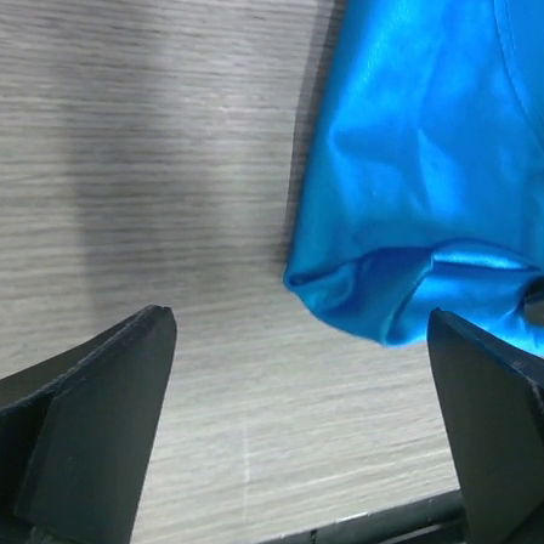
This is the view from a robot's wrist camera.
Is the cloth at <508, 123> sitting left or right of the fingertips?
Relative to the end effector, the cloth at <508, 123> falls on the right.
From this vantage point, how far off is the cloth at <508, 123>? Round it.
The cloth at <508, 123> has a depth from the camera of 0.19 m.
